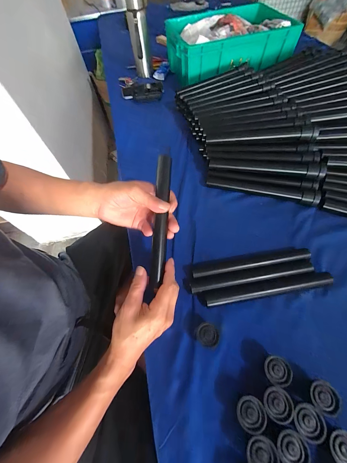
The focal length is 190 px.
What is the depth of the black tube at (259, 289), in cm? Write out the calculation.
Edges: (201, 300), (332, 277)
Real size ≈ 23.3 cm
Size in the image = √((332 − 201)² + (300 − 277)²) = 133 px
Depth = focal length × real size ÷ size in the image = 190 × 23.3 ÷ 133 = 33.3 cm
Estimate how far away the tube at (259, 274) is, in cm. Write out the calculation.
Edges: (190, 287), (311, 264)
Real size ≈ 22.2 cm
Size in the image = √((311 − 190)² + (287 − 264)²) = 123 px
Depth = focal length × real size ÷ size in the image = 190 × 22.2 ÷ 123 = 34.3 cm
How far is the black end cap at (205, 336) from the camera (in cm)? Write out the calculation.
Edges: (207, 322), (207, 347)
Real size ≈ 3.9 cm
Size in the image = 347 − 322 = 25 px
Depth = focal length × real size ÷ size in the image = 190 × 3.9 ÷ 25 = 29.6 cm
